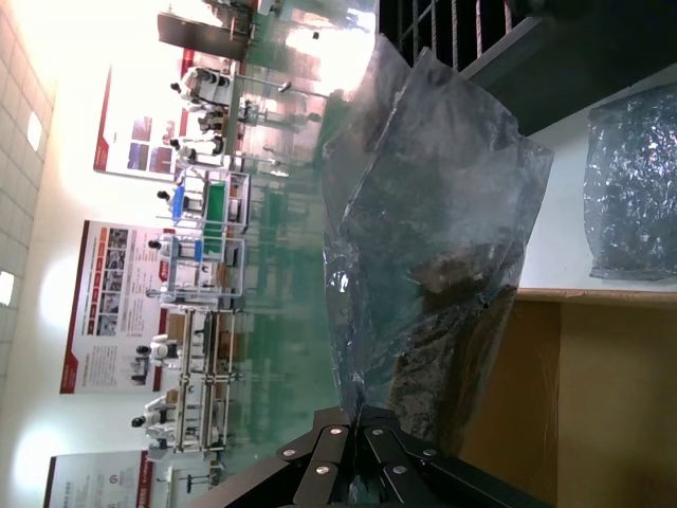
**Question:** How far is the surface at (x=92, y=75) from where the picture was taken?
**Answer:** Approximately 603.5 cm

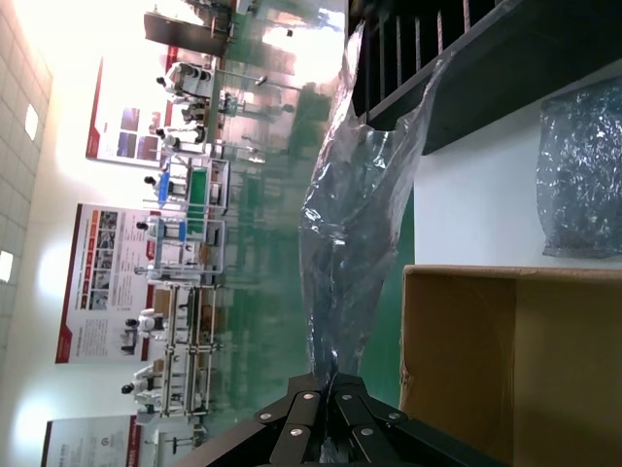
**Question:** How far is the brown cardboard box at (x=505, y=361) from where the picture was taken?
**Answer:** Approximately 41.3 cm

